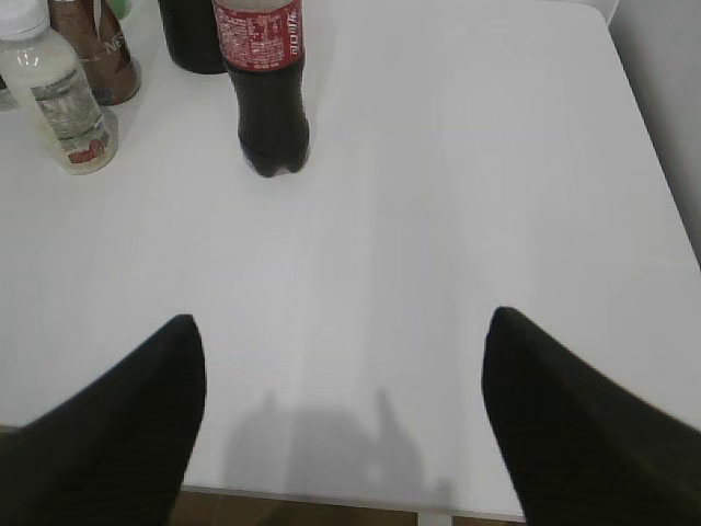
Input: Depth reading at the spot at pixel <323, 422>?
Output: 34.3 centimetres
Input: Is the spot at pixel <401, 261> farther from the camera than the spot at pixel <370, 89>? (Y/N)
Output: N
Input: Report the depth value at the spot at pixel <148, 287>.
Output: 39.6 centimetres
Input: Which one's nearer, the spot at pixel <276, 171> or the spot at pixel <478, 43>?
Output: the spot at pixel <276, 171>
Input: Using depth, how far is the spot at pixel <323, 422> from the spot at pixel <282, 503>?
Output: 5.2 centimetres
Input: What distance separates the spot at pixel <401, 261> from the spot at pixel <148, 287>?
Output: 18.9 centimetres
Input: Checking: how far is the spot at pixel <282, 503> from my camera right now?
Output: 32.0 centimetres
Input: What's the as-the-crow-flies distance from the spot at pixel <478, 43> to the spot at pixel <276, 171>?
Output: 27.0 centimetres
